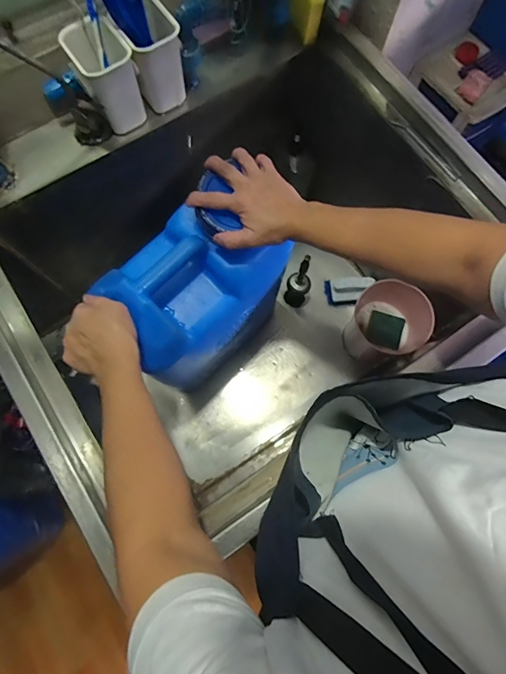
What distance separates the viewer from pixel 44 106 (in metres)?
0.58

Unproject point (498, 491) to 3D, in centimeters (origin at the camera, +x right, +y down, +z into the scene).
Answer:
(11.8, 7.4, 18.6)

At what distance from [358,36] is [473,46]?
28.0 cm

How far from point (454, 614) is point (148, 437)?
287mm

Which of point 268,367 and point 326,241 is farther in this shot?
point 268,367

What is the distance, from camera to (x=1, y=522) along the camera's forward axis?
3.082ft

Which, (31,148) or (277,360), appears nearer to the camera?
(31,148)

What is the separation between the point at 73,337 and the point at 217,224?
23.2 centimetres

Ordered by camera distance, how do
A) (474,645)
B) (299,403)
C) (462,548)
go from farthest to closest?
(299,403), (462,548), (474,645)

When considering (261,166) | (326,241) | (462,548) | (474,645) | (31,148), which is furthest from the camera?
(31,148)

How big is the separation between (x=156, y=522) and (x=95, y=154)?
52.9 centimetres

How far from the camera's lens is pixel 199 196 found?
1.653 ft

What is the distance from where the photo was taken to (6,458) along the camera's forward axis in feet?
2.84

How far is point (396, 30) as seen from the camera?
612mm

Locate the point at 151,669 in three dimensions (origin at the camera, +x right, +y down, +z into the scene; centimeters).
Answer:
(-5.6, 18.2, 21.2)

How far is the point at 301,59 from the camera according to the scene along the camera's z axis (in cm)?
65.8

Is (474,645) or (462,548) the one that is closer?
(474,645)

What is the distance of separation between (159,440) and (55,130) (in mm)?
511

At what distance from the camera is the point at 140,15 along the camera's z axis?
0.51 metres

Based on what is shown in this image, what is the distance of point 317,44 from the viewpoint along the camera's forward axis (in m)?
0.64

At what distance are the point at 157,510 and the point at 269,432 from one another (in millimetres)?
560

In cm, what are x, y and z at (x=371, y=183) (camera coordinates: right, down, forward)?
(21.9, -28.4, 71.8)

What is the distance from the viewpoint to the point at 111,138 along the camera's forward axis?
595 millimetres
